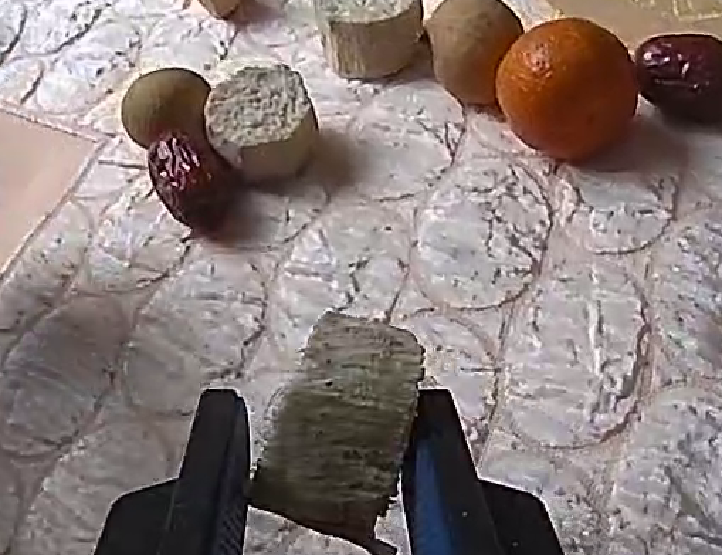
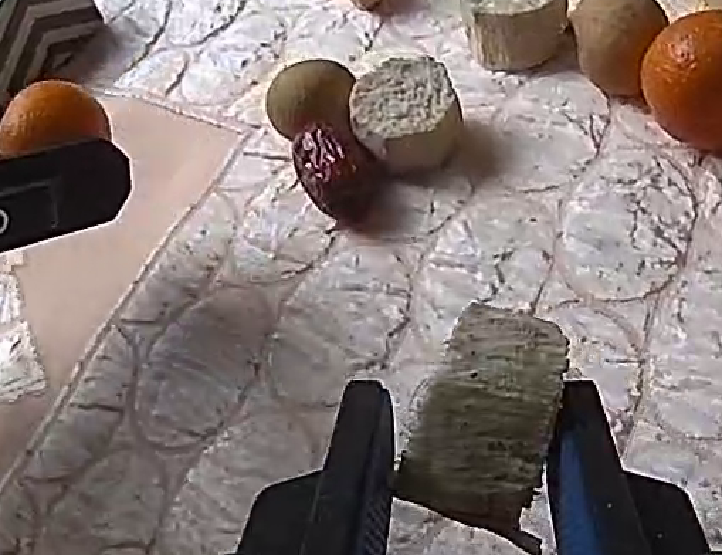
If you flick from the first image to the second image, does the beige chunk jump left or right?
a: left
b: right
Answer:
b
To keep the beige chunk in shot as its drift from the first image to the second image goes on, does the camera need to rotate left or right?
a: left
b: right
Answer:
b
